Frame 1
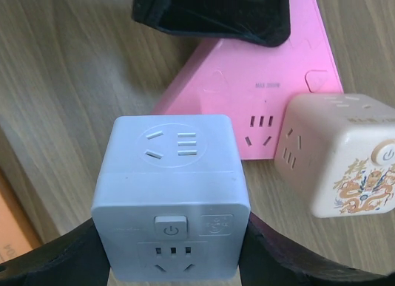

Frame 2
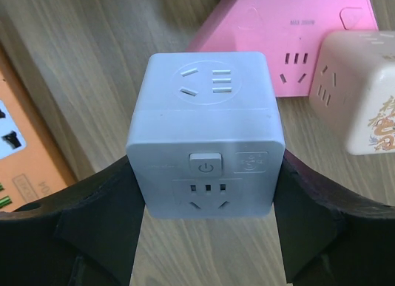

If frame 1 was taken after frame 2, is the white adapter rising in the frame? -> No
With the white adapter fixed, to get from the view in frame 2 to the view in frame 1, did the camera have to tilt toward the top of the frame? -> Yes
